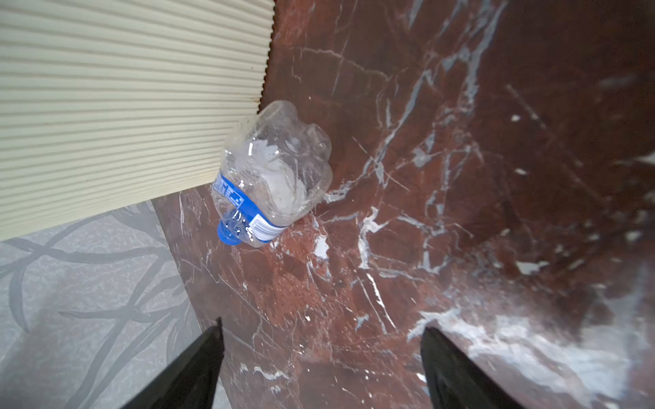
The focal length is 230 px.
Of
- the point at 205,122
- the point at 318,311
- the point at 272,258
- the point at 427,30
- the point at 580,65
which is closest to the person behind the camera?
the point at 580,65

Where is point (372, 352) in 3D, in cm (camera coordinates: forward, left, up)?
(16.6, -3.8, -9.9)

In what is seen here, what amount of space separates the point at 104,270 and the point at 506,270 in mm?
781

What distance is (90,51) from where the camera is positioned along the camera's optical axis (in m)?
0.101

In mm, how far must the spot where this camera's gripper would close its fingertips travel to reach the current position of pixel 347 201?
78

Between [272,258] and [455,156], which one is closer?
[455,156]

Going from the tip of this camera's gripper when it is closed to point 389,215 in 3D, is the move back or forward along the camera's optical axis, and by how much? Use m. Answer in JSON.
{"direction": "forward", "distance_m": 0.035}

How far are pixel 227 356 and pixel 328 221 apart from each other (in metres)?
0.431

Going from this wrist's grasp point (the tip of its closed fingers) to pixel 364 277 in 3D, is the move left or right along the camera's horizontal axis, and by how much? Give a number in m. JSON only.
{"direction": "right", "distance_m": 0.031}

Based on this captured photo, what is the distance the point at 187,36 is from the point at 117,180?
93 mm

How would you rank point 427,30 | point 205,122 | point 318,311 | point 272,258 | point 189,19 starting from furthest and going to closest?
point 272,258 > point 318,311 > point 205,122 > point 189,19 > point 427,30

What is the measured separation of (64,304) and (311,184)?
0.712 meters

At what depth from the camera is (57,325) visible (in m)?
0.493

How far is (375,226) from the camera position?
0.138 meters

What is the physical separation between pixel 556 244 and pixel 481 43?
0.075 metres

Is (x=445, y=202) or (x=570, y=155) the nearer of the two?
(x=570, y=155)

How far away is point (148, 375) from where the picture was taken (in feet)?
1.761

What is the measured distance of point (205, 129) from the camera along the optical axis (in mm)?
164

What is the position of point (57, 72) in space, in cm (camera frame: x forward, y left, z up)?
(9.7, 11.0, 5.3)

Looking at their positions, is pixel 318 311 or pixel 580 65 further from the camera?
pixel 318 311

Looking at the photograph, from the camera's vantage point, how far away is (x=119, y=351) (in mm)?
527

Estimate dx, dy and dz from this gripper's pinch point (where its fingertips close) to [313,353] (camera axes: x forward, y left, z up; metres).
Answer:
(0.129, 0.005, -0.083)

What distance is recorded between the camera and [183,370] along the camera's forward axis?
6.9 centimetres

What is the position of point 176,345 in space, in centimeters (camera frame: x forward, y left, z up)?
(58.5, 36.2, -33.2)

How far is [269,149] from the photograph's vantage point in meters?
0.122

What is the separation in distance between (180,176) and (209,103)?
6.2 centimetres

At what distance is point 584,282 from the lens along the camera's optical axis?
82 millimetres
